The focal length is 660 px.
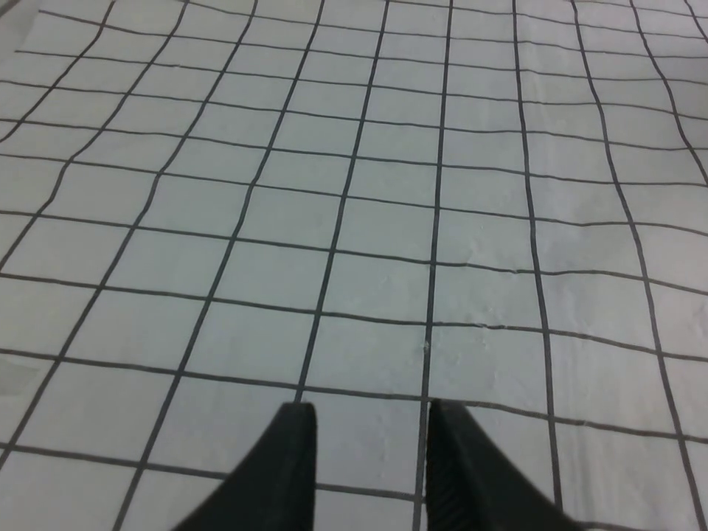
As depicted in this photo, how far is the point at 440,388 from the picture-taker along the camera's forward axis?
264mm

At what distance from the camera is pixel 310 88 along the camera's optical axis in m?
0.432

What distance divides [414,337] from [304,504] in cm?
18.8

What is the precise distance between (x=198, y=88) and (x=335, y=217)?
153mm

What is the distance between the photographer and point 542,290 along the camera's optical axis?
30.6cm

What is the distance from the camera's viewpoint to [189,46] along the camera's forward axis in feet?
1.534

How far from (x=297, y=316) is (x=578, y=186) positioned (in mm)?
179

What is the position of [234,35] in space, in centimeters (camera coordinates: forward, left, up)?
(48.2, 8.6, 16.6)

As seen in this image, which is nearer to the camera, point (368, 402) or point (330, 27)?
point (368, 402)

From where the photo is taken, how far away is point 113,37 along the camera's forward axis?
0.470m

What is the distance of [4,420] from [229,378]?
82mm

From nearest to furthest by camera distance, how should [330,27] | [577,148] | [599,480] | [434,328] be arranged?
1. [599,480]
2. [434,328]
3. [577,148]
4. [330,27]

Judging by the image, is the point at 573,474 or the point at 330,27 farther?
the point at 330,27

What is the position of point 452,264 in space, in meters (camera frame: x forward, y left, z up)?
(0.316, -0.047, 0.001)

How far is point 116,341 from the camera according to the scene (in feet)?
0.899

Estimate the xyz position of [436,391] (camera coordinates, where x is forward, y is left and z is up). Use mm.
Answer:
(263, -33, -50)

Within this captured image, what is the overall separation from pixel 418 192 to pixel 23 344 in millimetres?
202

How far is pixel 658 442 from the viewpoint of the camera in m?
0.250

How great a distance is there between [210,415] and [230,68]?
272mm

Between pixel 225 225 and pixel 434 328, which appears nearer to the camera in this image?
pixel 434 328

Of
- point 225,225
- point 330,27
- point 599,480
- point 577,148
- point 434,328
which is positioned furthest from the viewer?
point 330,27

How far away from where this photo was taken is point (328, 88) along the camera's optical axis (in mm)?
433

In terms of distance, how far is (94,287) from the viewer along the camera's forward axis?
29.5 centimetres
